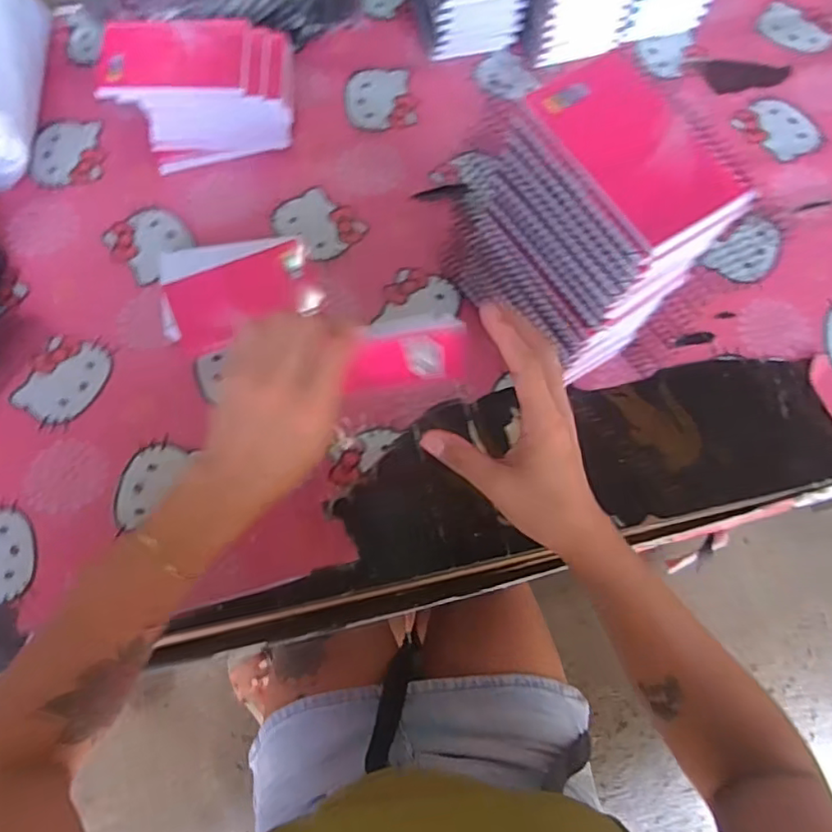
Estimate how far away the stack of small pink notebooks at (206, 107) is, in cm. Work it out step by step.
Edges: (95, 96), (292, 96)
Actual size ~ 18.6 cm
Apparent size = 292 - 95 = 197 px
Focal length ~ 610 px
Distance = focal length * actual size / apparent size = 610 * 18.6 / 197 = 57.6 cm
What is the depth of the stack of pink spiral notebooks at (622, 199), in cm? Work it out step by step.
Edges: (661, 85), (471, 301)
Actual size ~ 21.7 cm
Apparent size = sqrt((661 - 471)**2 + (301 - 85)**2) = 288 px
Distance = focal length * actual size / apparent size = 610 * 21.7 / 288 = 46.0 cm
